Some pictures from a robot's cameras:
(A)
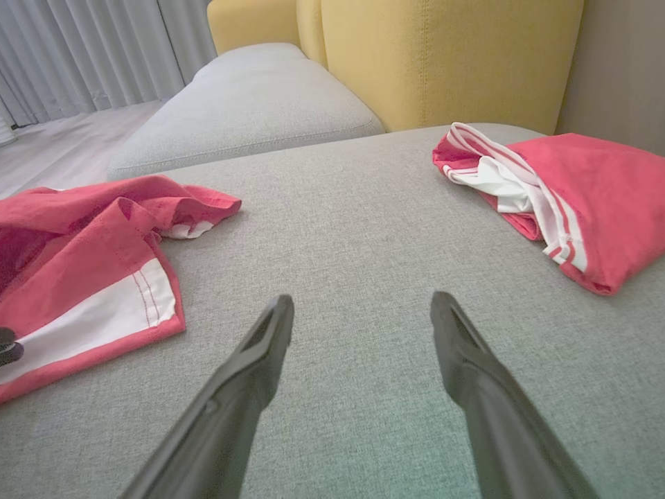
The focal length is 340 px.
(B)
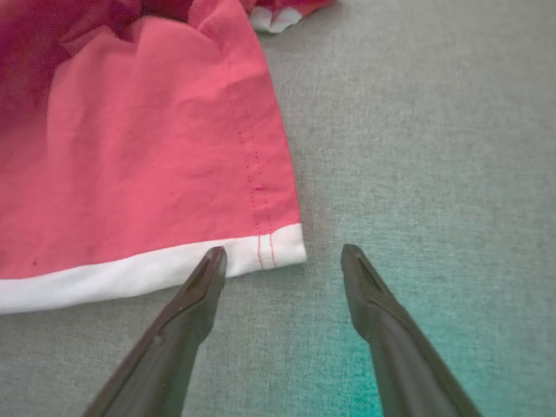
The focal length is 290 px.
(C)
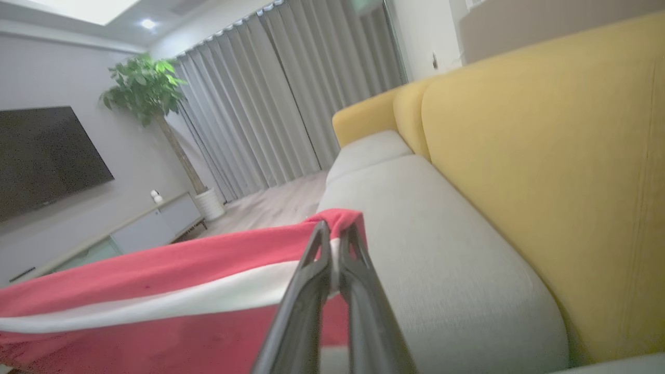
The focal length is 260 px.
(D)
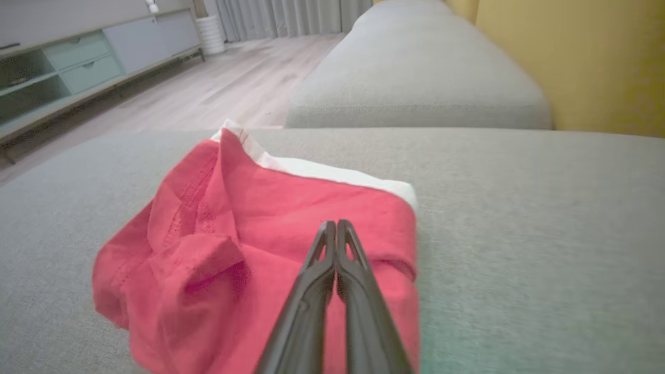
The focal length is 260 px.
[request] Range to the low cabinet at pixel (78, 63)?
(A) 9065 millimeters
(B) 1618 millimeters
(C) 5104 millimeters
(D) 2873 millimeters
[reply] (B) 1618 millimeters
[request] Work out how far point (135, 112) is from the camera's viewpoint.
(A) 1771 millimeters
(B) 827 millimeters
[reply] (A) 1771 millimeters
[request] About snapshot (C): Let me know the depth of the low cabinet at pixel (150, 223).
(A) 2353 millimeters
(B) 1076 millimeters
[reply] (A) 2353 millimeters
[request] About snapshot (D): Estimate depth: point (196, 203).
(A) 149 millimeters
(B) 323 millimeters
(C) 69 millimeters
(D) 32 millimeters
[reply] (A) 149 millimeters
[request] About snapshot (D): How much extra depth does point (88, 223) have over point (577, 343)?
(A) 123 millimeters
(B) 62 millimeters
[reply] (A) 123 millimeters
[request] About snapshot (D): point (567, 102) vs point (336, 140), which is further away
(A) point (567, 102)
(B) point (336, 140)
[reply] (A) point (567, 102)
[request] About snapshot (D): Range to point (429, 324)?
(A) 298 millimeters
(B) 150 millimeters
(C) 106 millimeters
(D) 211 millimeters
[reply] (B) 150 millimeters
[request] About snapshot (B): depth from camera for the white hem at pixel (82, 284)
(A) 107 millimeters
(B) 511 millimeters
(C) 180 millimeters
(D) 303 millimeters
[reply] (A) 107 millimeters
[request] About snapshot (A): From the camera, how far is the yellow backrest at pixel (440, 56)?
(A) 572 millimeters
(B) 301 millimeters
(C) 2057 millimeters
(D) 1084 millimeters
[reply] (A) 572 millimeters
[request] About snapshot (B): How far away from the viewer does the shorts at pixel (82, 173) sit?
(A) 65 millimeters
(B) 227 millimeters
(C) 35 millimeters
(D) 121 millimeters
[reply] (D) 121 millimeters
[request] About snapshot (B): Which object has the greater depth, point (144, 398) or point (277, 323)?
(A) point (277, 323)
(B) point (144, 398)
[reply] (A) point (277, 323)
